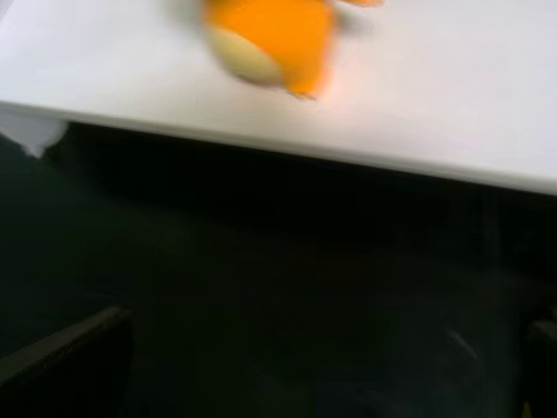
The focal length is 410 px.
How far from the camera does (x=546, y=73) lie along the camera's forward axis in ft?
0.64

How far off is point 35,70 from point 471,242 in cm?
30.6

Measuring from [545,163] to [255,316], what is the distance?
0.19m

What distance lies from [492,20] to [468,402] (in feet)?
0.71

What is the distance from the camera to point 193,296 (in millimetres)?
291

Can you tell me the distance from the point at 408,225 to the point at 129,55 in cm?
21.1

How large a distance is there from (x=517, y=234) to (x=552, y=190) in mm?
85

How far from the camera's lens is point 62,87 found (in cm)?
26.2

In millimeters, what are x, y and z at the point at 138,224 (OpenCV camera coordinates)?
(-108, 12, 325)

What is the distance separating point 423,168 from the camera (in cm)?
19.9

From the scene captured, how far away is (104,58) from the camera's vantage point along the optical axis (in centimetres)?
26.4

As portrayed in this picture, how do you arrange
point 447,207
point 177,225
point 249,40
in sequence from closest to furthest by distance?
point 249,40, point 447,207, point 177,225

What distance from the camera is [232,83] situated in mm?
234

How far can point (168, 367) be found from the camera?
276 millimetres

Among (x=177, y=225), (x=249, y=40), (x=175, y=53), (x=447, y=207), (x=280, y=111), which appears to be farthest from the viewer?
(x=177, y=225)

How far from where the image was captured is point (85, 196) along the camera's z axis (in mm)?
347

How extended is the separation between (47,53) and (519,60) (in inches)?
11.31

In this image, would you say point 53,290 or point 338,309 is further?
point 53,290

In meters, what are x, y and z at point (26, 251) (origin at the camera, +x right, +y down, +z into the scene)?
(-0.201, 0.034, 0.338)

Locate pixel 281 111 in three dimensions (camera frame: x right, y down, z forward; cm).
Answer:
(0.2, -5.2, 22.0)

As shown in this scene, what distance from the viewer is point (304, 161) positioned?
0.31 metres

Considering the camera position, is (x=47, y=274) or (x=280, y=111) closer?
(x=280, y=111)

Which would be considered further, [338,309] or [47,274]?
[47,274]
